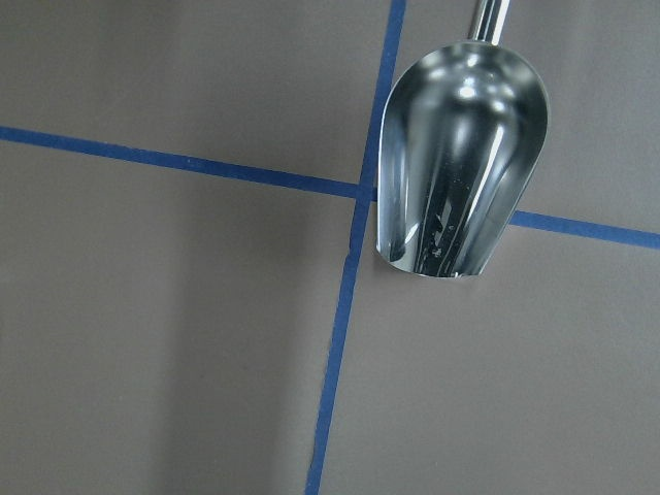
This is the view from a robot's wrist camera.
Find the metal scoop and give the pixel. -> [458, 176]
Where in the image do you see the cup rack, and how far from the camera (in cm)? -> I don't see any cup rack in this image.
